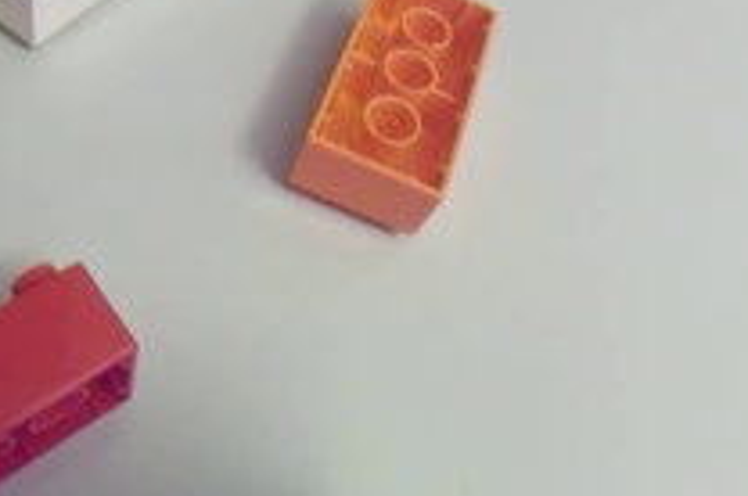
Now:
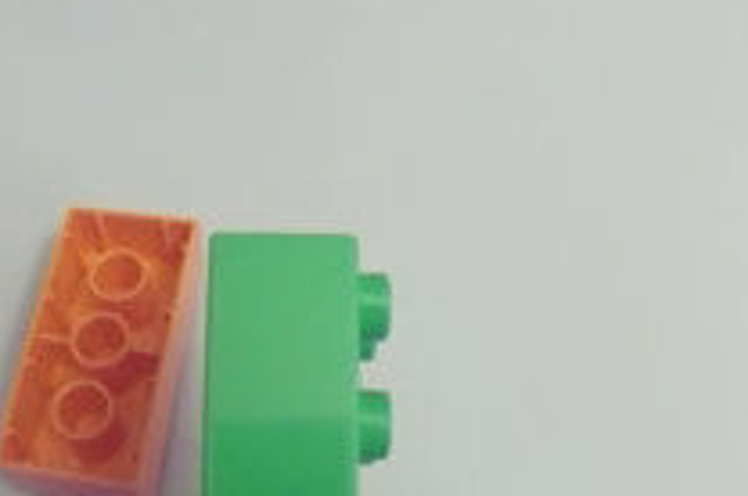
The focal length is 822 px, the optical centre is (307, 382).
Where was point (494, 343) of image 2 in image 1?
[678, 197]
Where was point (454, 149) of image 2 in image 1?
[654, 45]
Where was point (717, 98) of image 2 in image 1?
out of view
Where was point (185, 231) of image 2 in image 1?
[485, 16]
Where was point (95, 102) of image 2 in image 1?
out of view
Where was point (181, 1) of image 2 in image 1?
out of view
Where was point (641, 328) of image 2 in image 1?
out of view
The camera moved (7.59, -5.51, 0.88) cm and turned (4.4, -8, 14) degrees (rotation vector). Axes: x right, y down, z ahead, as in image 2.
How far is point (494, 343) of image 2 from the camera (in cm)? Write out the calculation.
Match in image 1: (678, 197)
Lens distortion: too large to triangulate
Depth by eye: about 19.4 cm
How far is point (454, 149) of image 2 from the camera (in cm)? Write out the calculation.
Match in image 1: (654, 45)
Lens distortion: too large to triangulate
Depth by eye: about 21.7 cm
